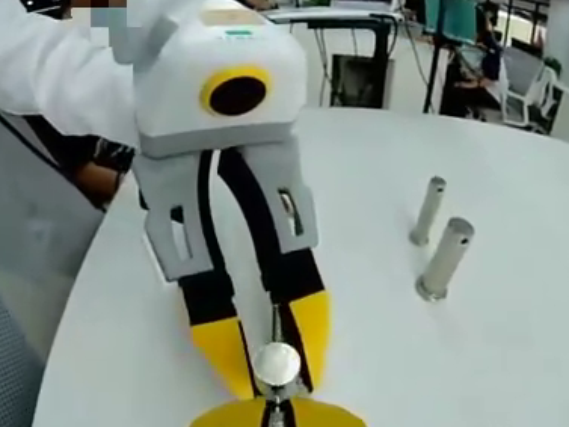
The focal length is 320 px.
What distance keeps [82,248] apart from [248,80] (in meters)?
0.25

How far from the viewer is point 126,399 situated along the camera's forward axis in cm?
15.2

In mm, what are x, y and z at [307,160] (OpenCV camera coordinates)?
(27, -63, 379)

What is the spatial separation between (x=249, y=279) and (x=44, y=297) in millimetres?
182

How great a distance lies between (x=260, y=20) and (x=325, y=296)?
123mm

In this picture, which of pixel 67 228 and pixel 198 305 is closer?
pixel 198 305

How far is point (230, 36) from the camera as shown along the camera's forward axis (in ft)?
0.32

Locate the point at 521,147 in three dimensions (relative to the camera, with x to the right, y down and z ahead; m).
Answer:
(0.460, -0.147, 0.491)

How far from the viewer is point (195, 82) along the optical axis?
4.17 inches

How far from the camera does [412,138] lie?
1.484 feet

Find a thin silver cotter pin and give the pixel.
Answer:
[273,420]

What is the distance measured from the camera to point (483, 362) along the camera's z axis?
0.562 ft

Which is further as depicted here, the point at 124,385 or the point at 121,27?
the point at 124,385

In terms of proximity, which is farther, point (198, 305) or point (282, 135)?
point (282, 135)

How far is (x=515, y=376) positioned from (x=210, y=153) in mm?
244

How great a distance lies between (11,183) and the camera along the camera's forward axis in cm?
20.7

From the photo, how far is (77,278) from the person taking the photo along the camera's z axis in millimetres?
229

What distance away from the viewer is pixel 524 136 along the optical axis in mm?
544
